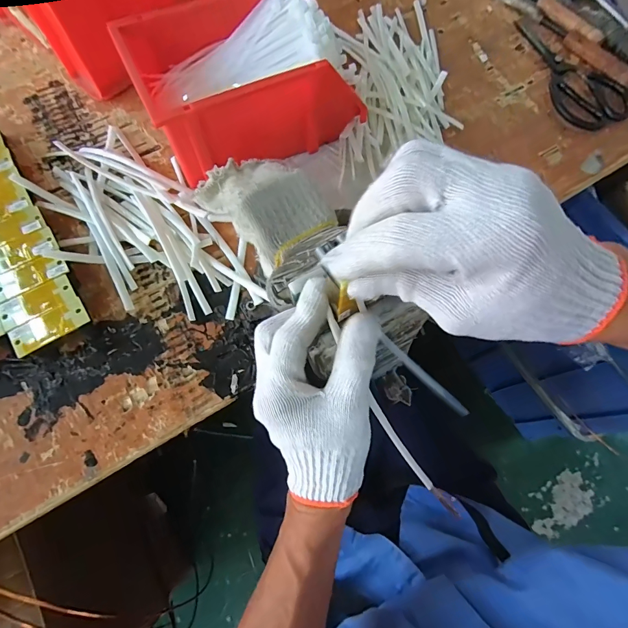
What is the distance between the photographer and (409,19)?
2.001ft

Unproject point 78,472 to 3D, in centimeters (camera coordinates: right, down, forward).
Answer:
(-22.7, 15.3, 34.7)

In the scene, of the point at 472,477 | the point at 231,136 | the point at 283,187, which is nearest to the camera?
the point at 283,187

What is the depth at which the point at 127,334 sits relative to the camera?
0.397m

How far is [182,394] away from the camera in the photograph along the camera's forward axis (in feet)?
1.236

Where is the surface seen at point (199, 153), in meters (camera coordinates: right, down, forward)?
(-0.124, -0.174, 0.408)

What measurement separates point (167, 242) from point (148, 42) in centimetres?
22.7

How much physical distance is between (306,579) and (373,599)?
198mm

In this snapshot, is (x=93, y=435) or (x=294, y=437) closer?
(x=294, y=437)

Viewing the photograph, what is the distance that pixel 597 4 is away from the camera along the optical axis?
64.7 centimetres

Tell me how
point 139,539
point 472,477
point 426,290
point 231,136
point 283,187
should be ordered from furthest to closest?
1. point 139,539
2. point 472,477
3. point 231,136
4. point 283,187
5. point 426,290

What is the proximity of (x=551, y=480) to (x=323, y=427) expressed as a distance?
1221mm

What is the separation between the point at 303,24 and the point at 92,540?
2.955ft

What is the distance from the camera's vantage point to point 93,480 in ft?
1.133

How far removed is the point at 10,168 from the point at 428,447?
656mm

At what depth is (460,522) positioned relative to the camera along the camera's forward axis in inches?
17.23

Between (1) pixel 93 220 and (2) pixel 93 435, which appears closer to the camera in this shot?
(2) pixel 93 435

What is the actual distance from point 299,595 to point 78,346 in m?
0.323

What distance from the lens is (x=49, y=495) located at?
1.115ft

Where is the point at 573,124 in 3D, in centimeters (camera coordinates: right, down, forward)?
(38.1, -27.7, 54.3)

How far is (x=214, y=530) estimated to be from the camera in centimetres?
100.1

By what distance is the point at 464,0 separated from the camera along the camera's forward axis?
0.648 metres

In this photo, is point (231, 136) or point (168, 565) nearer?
point (231, 136)
